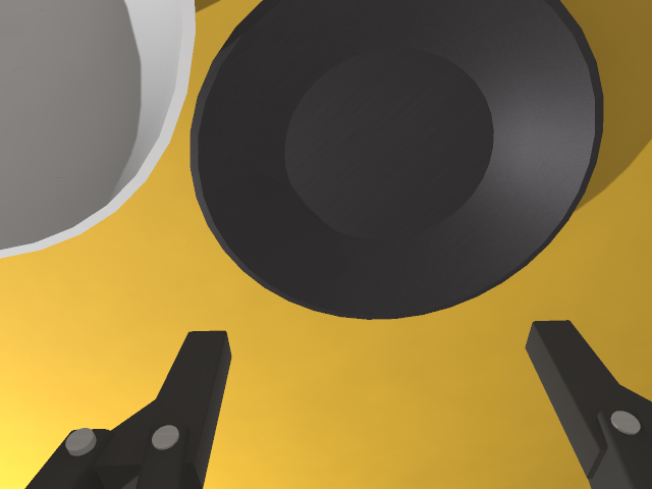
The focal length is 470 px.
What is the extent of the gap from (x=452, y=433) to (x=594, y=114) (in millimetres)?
258

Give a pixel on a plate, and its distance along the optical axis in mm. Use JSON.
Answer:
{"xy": [394, 147], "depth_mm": 199}

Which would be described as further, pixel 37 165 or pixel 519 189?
pixel 519 189

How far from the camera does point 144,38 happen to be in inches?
5.90

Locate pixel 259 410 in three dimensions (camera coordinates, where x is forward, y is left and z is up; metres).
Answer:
(0.320, 0.045, -0.113)

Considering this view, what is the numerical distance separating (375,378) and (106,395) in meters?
0.173

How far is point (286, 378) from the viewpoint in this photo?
0.984 ft

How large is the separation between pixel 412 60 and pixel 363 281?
0.343ft

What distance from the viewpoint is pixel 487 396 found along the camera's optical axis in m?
0.320

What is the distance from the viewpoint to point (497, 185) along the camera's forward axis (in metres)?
0.208

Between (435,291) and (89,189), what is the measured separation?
6.16 inches

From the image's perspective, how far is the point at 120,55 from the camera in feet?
0.522

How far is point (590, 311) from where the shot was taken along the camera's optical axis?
27.1cm

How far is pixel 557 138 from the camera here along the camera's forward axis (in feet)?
0.605

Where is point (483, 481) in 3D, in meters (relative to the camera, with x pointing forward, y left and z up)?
(0.395, -0.134, -0.202)

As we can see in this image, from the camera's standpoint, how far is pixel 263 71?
16.8 cm

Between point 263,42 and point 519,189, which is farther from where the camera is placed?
point 519,189
